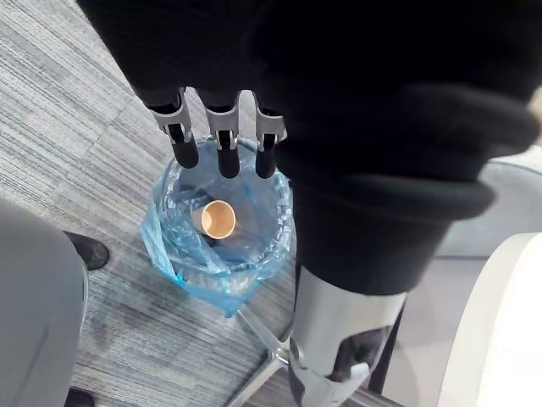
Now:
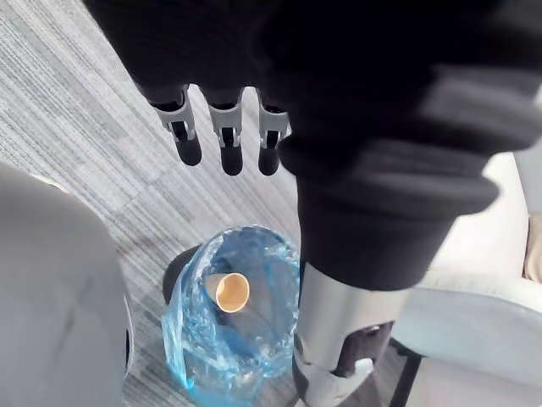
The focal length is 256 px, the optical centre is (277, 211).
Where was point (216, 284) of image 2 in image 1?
[201, 216]
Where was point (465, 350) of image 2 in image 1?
[456, 241]
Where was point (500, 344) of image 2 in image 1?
[486, 224]
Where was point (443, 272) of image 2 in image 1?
hidden
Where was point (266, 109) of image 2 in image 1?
on the gripper
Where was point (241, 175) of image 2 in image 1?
hidden
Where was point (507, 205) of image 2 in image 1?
hidden
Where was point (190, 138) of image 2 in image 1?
on the gripper
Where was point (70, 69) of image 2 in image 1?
out of view
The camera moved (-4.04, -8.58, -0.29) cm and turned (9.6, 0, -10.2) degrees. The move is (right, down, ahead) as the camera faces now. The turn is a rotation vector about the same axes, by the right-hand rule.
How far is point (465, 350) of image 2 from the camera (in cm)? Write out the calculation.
Same point in image 1: (456, 241)
Lens distortion: small
Corrected for the turn = (456, 241) rotated by (-9.6, 0, 10.2) degrees = (452, 319)
Parallax in y = 319 - 350 = -31 px
Pixels from centre = 319 - 211 = 108 px
Depth = (focal length * move down - pixels from centre * move ahead) / parallax = (256 * (-8.58) - 108 * (-0.29)) / (-31) = (-2196.48 - (-31.32)) / (-31) = -2165.16 / (-31) = 69.8 cm
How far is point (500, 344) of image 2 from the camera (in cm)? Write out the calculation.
Same point in image 1: (486, 224)
Lens distortion: small
Corrected for the turn = (486, 224) rotated by (-9.6, 0, 10.2) degrees = (484, 306)
Parallax in y = 306 - 344 = -38 px
Pixels from centre = 306 - 211 = 95 px
Depth = (focal length * move down - pixels from centre * move ahead) / parallax = (256 * (-8.58) - 95 * (-0.29)) / (-38) = (-2196.48 - (-27.55)) / (-38) = -2168.93 / (-38) = 57.1 cm
